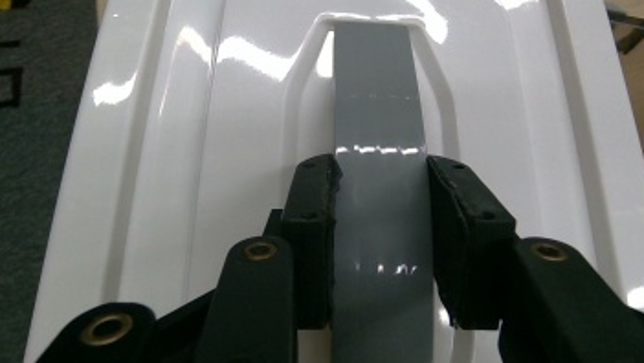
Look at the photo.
I'd like to know which is nearer the camera: the spot at pixel (367, 314) or the spot at pixel (556, 50). -> The spot at pixel (367, 314).
Would you say the spot at pixel (303, 220) or the spot at pixel (270, 358) is farther from the camera? -> The spot at pixel (303, 220).
What distance is the spot at pixel (338, 178) from the camera at? Report lengths in centimetres. -> Roughly 9.0 centimeters.
Along the viewing direction, how far away is the spot at pixel (329, 283)? Report lengths in centimetres. -> Roughly 7.9 centimeters.
What's the range from the camera to the spot at pixel (395, 274)? Report lengths in centimetres. -> Roughly 8.7 centimeters.
How far is the spot at pixel (395, 274) to the spot at pixel (338, 178)? Report lengths in centimetres. -> Roughly 2.4 centimeters.
